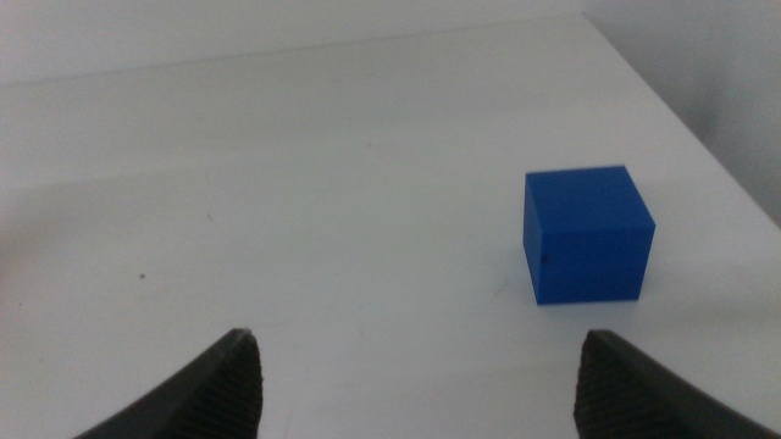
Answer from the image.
**Question:** how much do we shift the wrist sideways to center the fingers on the blue cube
No need to be exact.
**Answer:** 8 cm to the right

**Question:** How far does the hand need to go straight ahead to be even with the blue cube? No need to be exact.
**Answer:** 14 cm

